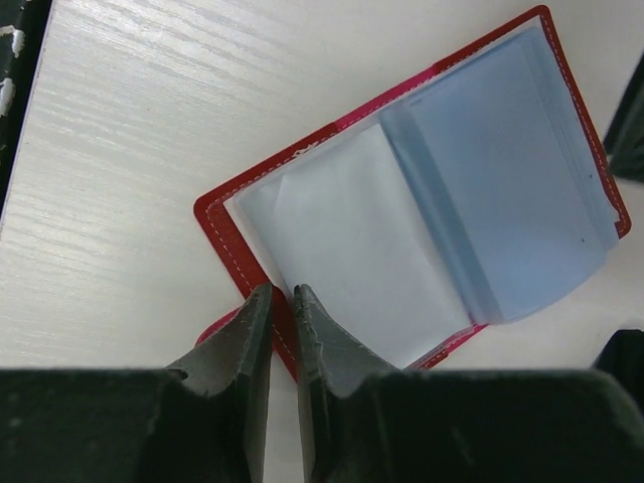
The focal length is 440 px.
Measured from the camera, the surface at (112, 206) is 139mm away.
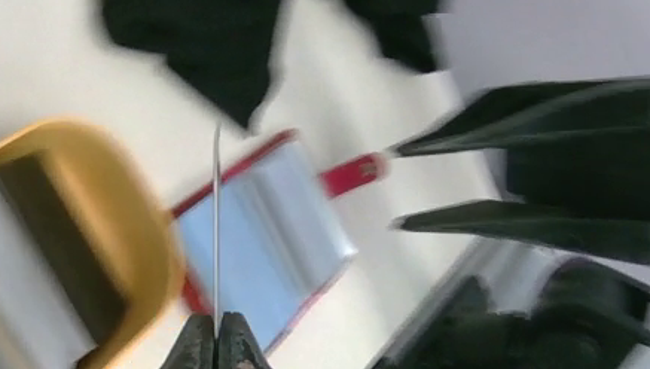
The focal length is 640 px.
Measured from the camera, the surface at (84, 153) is 289mm away.
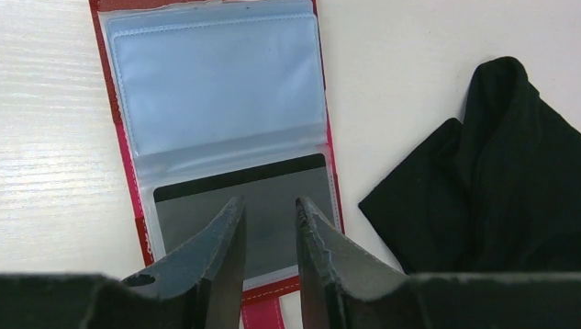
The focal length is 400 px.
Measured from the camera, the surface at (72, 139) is 171mm away.
